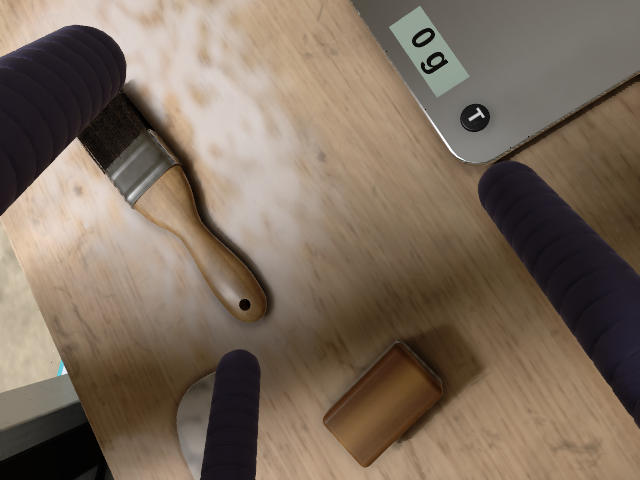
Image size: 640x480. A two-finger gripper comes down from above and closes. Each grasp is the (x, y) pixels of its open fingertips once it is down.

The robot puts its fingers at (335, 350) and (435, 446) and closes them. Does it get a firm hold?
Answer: Yes

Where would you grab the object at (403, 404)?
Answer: [[350, 361], [418, 433]]

